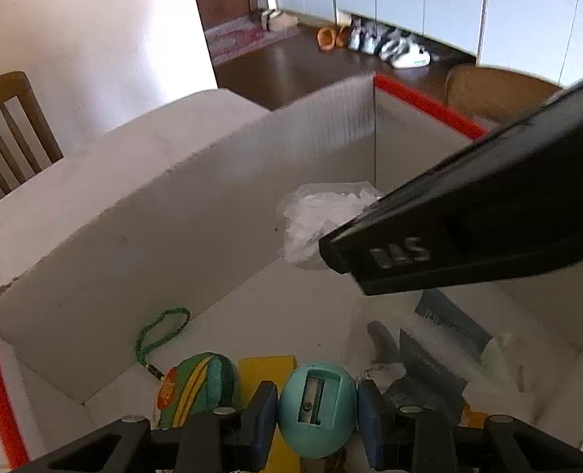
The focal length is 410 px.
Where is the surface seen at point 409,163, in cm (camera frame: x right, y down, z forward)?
(7.7, -5.0, 26.8)

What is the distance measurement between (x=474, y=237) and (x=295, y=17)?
2.831 meters

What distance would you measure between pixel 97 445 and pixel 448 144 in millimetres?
223

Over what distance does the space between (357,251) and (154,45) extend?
3.874ft

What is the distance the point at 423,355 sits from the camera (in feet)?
0.608

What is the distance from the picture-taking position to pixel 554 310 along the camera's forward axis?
214 mm

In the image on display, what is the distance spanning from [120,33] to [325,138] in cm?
99.7

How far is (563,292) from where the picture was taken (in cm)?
20.2

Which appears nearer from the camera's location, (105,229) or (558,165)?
(558,165)

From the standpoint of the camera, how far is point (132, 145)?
1.418 feet

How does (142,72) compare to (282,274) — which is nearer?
(282,274)

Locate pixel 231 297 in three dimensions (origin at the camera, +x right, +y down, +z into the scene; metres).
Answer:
(-0.041, 0.041, 0.278)

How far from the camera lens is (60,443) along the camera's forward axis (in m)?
0.157

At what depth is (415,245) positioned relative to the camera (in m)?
0.081

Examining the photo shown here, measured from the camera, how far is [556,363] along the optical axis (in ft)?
0.694

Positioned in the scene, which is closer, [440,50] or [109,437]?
[109,437]

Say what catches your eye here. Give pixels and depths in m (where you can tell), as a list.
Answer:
- round green-and-yellow striped toy (202, 386): 0.178 m
- teal egg-shaped pencil sharpener (317, 409): 0.124 m
- green beaded cord (163, 330)
- open white cardboard box (188, 234): 0.235 m
- pale tabletop (61, 184): 0.410 m
- yellow block (274, 372)

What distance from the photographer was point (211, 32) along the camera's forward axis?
255.8cm
